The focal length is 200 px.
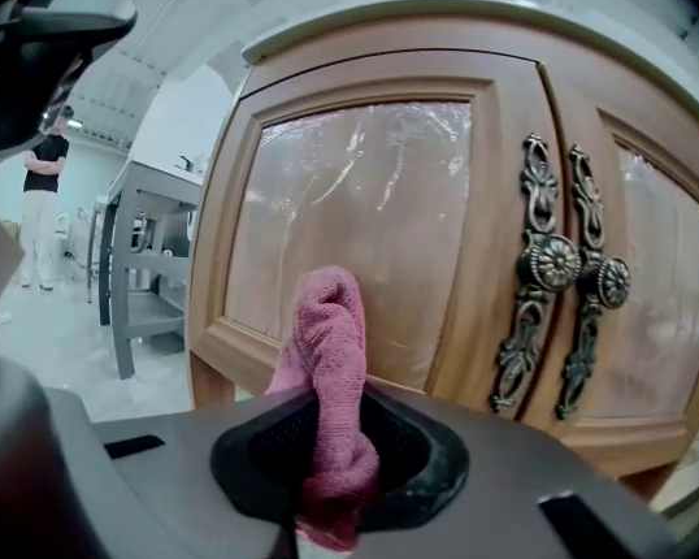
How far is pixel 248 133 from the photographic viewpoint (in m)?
0.150

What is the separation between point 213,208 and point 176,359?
91.7 cm

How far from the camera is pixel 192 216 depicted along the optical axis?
1.838m

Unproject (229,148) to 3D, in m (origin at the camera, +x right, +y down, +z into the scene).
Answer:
(-0.118, -0.130, 0.156)

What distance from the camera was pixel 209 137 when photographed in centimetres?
262.9

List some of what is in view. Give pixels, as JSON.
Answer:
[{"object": "fluffy pink cloth", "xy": [329, 343]}]

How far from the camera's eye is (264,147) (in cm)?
15.3

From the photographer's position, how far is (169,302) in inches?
34.61

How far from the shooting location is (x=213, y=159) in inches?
6.31

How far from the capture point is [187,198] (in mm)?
584

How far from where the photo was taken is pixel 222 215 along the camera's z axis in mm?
155

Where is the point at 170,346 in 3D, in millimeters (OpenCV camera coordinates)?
(-875, 321, 725)

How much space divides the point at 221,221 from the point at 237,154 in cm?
6.6
